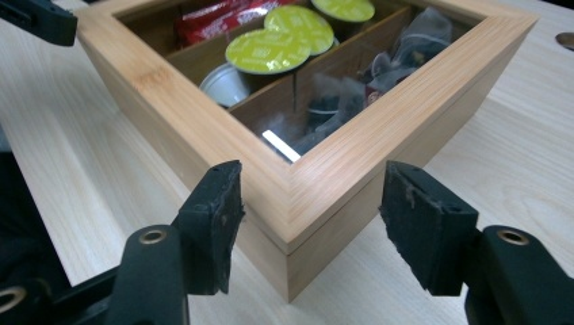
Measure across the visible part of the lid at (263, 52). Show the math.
Real size ≈ 5.1 cm
Endpoints: (226, 52), (309, 52)
Apparent size = 309 - 226 = 83 px
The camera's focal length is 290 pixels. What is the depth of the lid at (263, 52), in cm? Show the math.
Depth = focal length · real size / apparent size = 290 · 5.1 / 83 = 17.8 cm
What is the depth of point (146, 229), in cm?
6.8
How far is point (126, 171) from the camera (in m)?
0.228
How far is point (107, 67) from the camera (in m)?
0.181
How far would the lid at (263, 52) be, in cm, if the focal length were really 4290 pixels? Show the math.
Depth = focal length · real size / apparent size = 4290 · 5.1 / 83 = 263.6 cm
